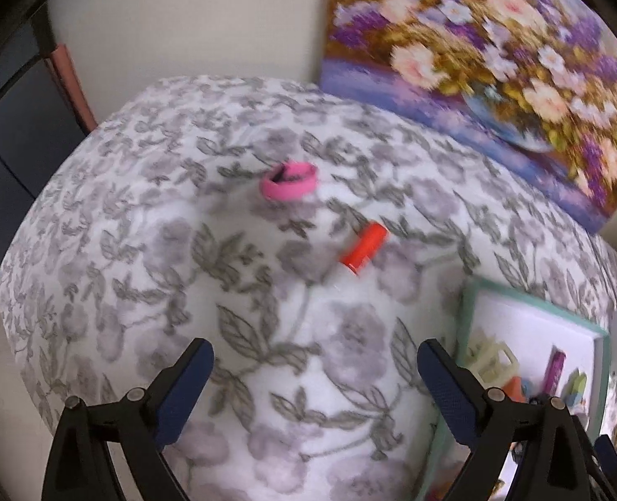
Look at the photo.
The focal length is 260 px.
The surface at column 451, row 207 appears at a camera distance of 0.249 m.
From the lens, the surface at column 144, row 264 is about 0.232 m away.
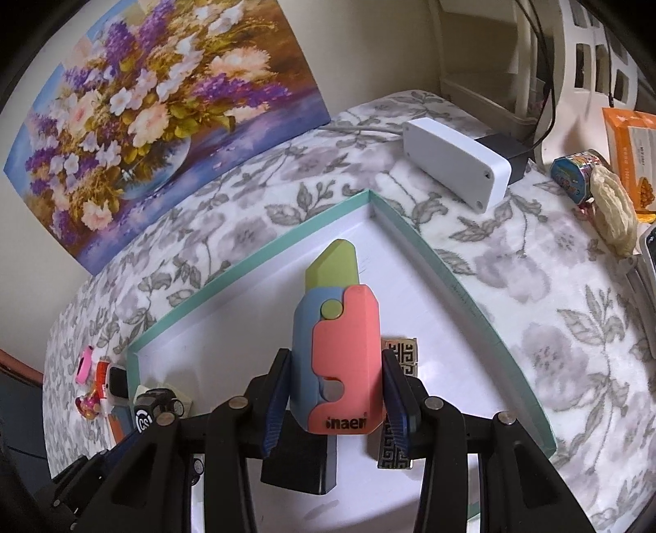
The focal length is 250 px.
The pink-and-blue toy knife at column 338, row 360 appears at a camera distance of 0.103 m.
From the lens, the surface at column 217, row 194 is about 0.311 m away.
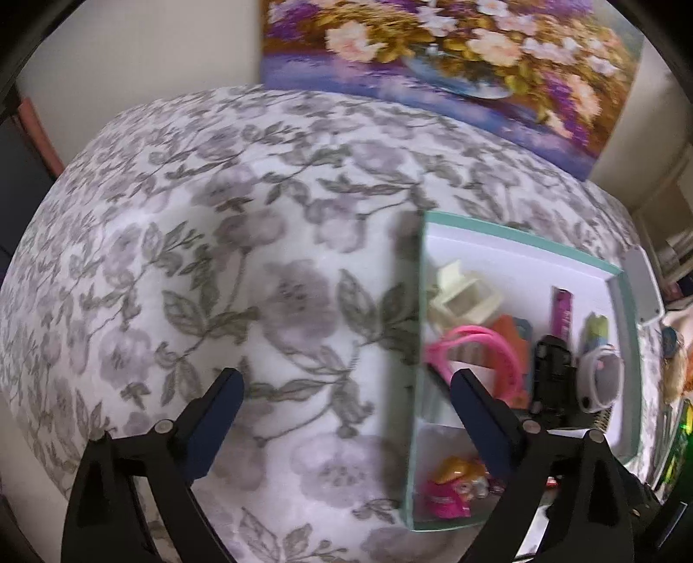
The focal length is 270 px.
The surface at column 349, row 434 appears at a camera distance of 0.161 m.
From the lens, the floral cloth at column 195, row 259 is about 0.206 m away.
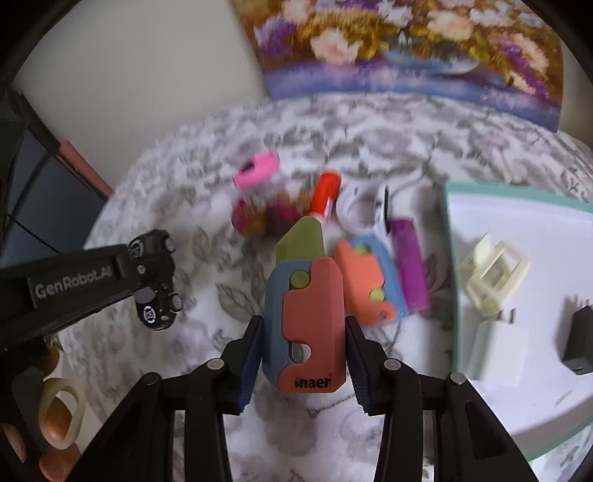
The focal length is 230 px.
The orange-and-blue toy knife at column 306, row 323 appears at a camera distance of 0.104 m.
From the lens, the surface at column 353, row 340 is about 0.093 m away.
